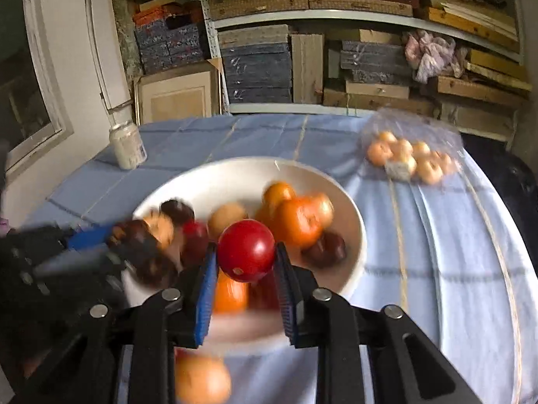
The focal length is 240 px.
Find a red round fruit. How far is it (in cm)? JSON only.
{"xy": [245, 251], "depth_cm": 10.9}
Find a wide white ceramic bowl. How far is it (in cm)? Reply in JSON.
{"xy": [252, 332], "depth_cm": 16.6}
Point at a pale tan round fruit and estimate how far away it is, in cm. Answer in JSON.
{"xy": [228, 214], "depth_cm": 25.2}
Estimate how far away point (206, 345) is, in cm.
14.1
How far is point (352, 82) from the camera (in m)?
1.042
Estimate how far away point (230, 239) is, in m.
0.113
